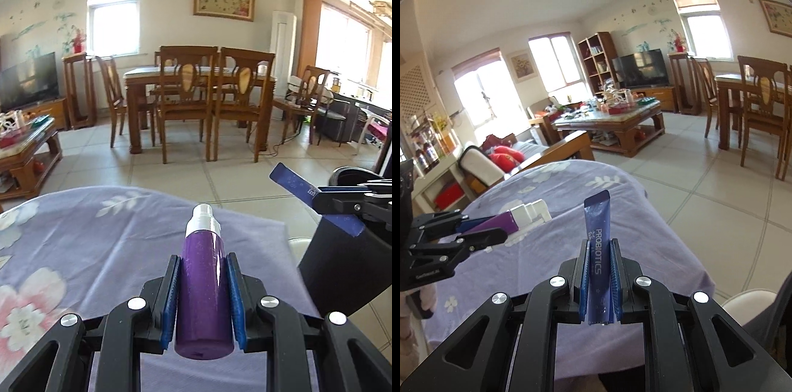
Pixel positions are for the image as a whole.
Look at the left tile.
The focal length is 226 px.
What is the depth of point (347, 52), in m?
2.792
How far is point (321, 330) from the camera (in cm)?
6.4
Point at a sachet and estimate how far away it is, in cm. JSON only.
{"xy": [296, 187], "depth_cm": 17.8}
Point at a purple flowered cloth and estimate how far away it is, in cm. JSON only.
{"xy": [62, 254], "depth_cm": 23.1}
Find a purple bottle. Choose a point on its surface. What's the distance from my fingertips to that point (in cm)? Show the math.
Where the fingertips would meet: at (202, 265), depth ≈ 13.1 cm
Purple bottle: at (205, 290), depth ≈ 8.9 cm
Forward = object depth - fingertip depth = 8.9 - 13.1 = -4.2 cm
Right of the fingertips ≈ 0.1 cm
Down from the fingertips ≈ 0.0 cm
Total distance = sqrt(forward^2 + right^2 + down^2) = sqrt((-4.2)^2 + 0.1^2 + 0.0^2) = 4.2 cm
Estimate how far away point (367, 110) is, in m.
2.499
